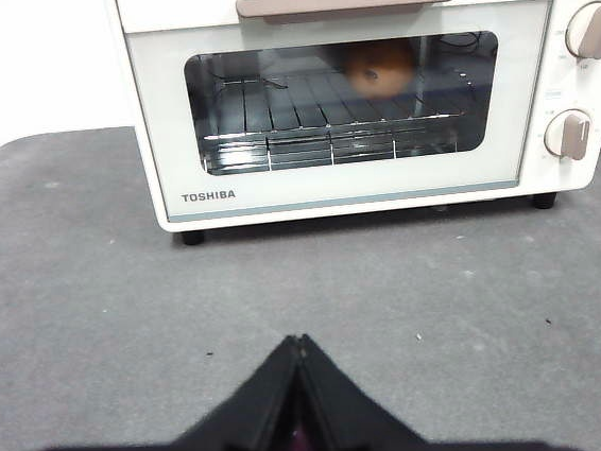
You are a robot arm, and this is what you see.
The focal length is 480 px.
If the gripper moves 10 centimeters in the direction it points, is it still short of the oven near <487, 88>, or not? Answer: Yes.
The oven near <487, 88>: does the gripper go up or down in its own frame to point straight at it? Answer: Up.
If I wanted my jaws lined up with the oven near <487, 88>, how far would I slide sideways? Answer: Right 142 millimeters.
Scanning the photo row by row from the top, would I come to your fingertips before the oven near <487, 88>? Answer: No.
